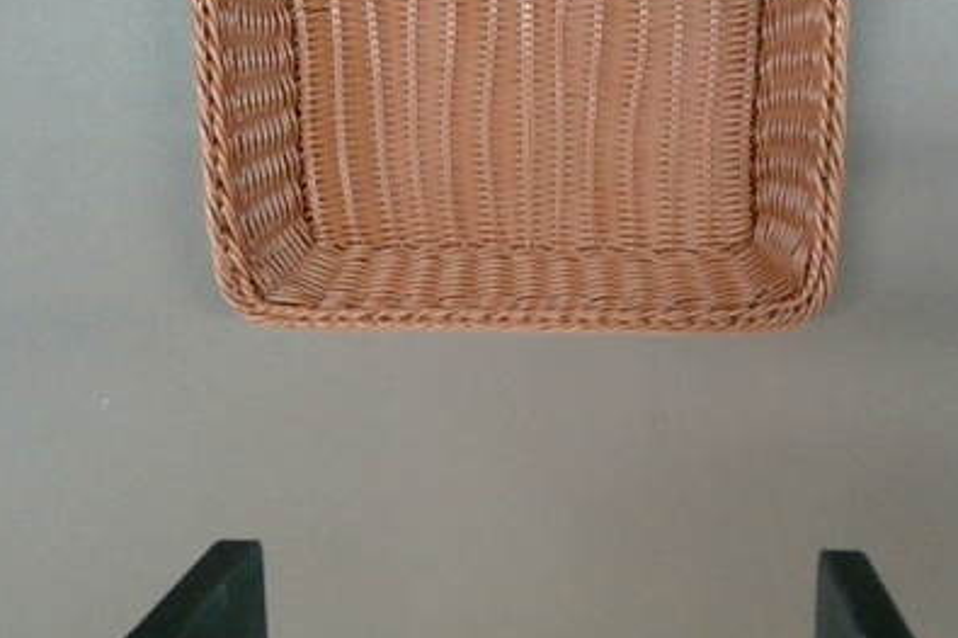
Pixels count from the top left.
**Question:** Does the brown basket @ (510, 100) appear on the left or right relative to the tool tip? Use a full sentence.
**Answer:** Aligning the TCP with the brown basket requires a shift to the left.

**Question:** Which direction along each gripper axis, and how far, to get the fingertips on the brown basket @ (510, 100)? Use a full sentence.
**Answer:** The TCP reaches the brown basket @ (510, 100) after a tool-frame translation of 4.5 cm left, 11.3 cm up and 40.7 cm forward.

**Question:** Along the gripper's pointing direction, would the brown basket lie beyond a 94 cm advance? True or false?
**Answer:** False.

